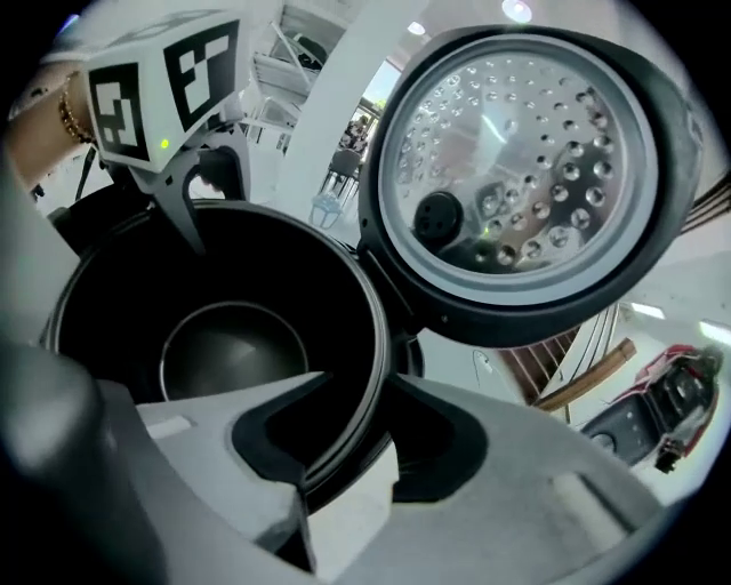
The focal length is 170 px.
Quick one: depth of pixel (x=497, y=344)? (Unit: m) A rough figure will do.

0.09 metres

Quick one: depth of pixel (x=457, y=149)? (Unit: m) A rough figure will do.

0.11 metres

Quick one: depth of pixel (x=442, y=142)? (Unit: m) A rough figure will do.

0.12 metres

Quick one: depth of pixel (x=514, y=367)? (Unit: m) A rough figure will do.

1.46 metres

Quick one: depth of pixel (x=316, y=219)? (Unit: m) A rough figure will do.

0.37 metres

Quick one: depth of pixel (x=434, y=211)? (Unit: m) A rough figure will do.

0.13 metres

